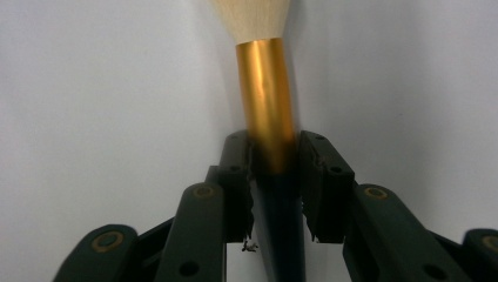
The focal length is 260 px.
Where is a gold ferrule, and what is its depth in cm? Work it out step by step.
Pixel: (264, 91)
Opposite edges: (257, 40), (277, 172)
Size in the image = sqrt((277 - 257)^2 + (172 - 40)^2) = 134 px
Actual size: about 4.2 cm
Distance = focal length * actual size / size in the image = 260 * 4.2 / 134 = 8.1 cm
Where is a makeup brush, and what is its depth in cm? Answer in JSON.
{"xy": [253, 18], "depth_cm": 7.6}
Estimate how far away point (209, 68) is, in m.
0.100
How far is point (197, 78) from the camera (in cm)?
10.0
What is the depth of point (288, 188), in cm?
8.5
